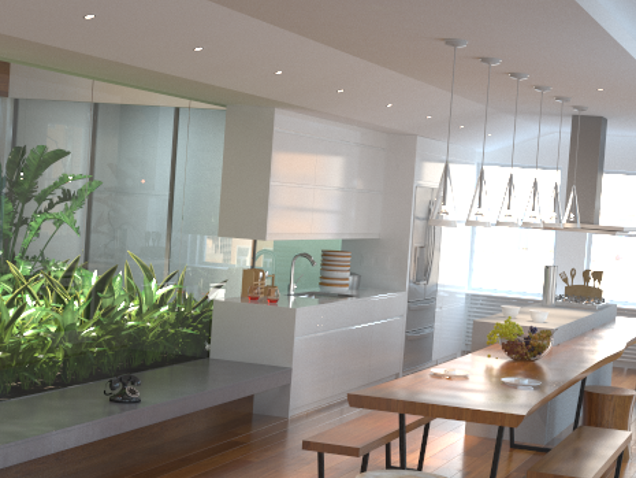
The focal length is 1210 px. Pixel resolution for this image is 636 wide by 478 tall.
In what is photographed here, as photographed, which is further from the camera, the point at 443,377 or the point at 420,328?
the point at 420,328

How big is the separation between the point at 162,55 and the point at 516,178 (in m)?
7.70

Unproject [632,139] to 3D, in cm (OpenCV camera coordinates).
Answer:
(343, -110, 1299)

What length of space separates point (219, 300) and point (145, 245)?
3.56ft

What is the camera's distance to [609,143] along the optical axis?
42.9ft

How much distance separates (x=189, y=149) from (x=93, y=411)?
2.47 m

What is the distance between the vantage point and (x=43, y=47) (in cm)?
608

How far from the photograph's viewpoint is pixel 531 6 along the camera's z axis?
202 inches

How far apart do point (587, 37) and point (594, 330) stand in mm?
4378

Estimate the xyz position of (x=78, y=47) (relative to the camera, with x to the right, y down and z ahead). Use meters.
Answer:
(-1.15, -0.93, 6.10)

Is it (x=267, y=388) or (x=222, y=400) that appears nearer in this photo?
(x=222, y=400)

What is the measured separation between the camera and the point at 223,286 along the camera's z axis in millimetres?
9396

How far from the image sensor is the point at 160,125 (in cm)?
836

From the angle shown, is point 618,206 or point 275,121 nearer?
point 275,121

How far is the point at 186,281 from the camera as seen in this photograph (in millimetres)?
8860

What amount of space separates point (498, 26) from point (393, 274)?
5.70 metres

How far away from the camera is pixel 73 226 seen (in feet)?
24.7

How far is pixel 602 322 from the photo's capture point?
10425mm

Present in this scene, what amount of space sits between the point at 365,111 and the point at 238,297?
1745 mm

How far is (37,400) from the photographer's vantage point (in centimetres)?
712

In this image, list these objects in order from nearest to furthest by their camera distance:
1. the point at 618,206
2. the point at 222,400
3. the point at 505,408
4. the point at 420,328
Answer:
1. the point at 505,408
2. the point at 222,400
3. the point at 420,328
4. the point at 618,206

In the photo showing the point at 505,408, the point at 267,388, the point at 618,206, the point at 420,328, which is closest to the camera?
the point at 505,408

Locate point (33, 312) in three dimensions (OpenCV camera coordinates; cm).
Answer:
(-162, 43, 723)
